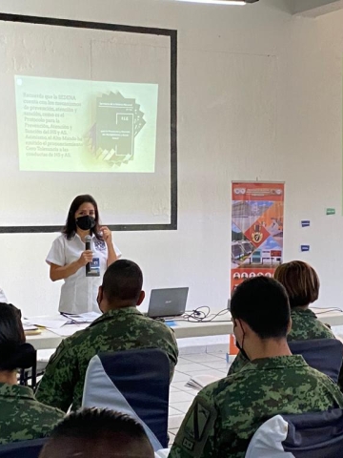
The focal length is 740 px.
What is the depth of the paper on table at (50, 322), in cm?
420.3
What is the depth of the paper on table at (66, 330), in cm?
395.3
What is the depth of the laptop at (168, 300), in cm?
440.2
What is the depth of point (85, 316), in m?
4.344
